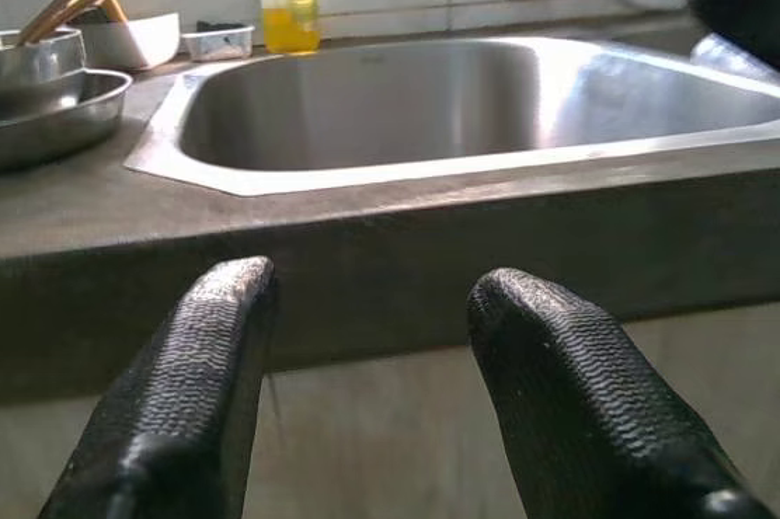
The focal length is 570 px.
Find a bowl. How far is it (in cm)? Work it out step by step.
Position in the image: (139, 44)
Edge pixels: (127, 21), (133, 68)
Size in the image = √((133 − 127)² + (68 − 21)²) = 47 px
Real size ≈ 5.0 cm
Distance = focal length × real size / size in the image = 570 × 5.0 / 47 = 60.6 cm
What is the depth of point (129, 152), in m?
0.358
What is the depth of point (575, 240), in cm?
25.1
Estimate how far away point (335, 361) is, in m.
0.291
